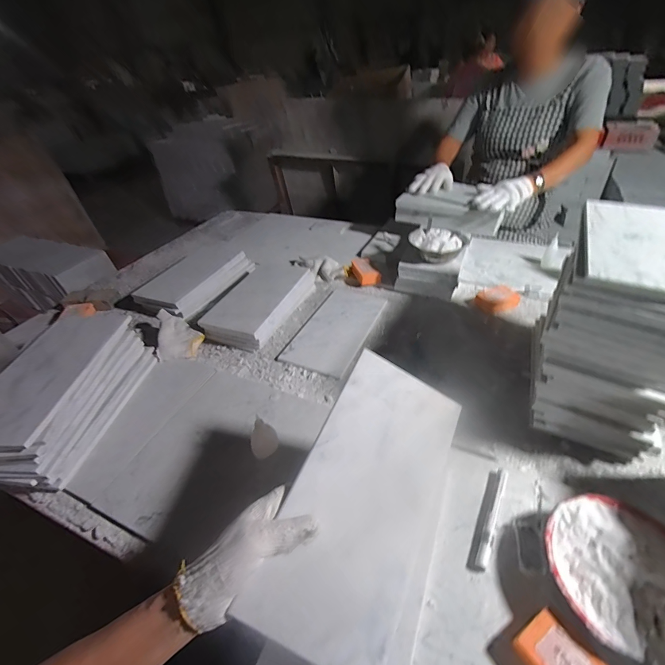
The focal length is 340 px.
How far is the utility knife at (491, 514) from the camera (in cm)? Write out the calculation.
Edge pixels: (504, 470), (479, 571)
Physical size across the view ≈ 14.3 cm
Size in the image = √((504 − 479)² + (571 − 470)²) = 104 px
Depth = focal length × physical size ÷ size in the image = 340 × 14.3 ÷ 104 = 46.8 cm
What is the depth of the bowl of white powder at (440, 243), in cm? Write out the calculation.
Edge pixels: (408, 242), (465, 242)
Physical size across the view ≈ 15.1 cm
Size in the image = 465 − 408 = 57 px
Depth = focal length × physical size ÷ size in the image = 340 × 15.1 ÷ 57 = 90.1 cm
